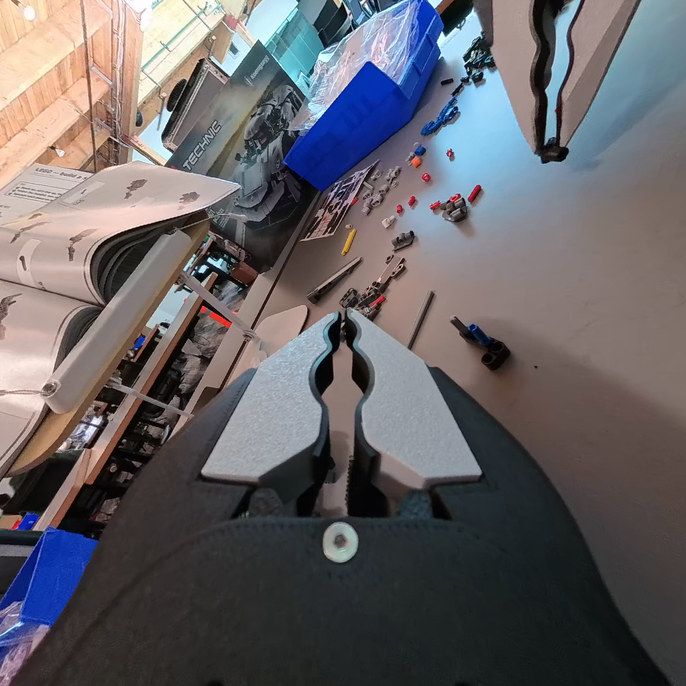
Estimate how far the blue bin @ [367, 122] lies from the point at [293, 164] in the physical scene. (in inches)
8in

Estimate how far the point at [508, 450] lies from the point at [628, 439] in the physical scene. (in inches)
3in

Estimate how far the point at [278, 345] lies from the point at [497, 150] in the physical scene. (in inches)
13in

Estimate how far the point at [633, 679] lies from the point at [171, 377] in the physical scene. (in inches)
134in

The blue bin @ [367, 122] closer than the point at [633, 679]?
no

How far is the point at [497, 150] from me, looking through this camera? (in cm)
26cm

